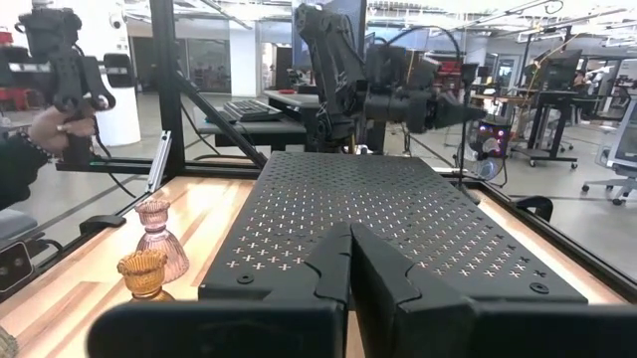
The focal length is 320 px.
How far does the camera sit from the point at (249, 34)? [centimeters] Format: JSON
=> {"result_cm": 448.3}
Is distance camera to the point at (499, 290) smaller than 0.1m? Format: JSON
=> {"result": false}
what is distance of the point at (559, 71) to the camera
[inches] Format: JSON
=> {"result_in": 168.2}
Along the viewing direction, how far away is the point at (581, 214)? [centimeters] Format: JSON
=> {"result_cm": 292.4}
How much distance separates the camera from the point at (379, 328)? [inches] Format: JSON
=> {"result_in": 2.8}
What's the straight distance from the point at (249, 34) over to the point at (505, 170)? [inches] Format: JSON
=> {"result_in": 148.1}
